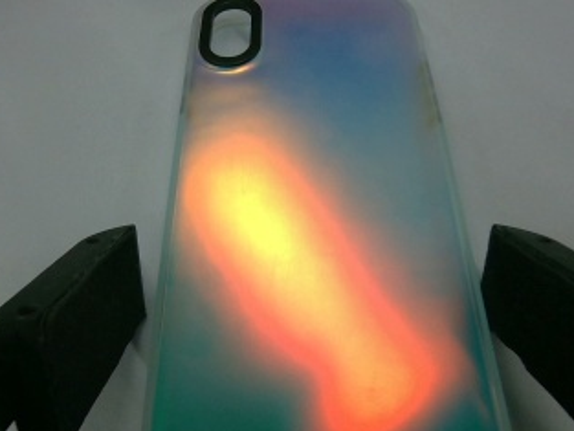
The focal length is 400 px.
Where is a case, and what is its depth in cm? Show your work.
Location: (314, 239)
Endpoints: (167, 220), (461, 220)
Span in the image = 461 - 167 = 294 px
Real span ~ 7.0 cm
Depth = focal length * real span / span in the image = 400 * 7.0 / 294 = 9.5 cm
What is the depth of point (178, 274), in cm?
9.1
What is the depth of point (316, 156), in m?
0.100
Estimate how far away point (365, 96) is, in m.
0.109
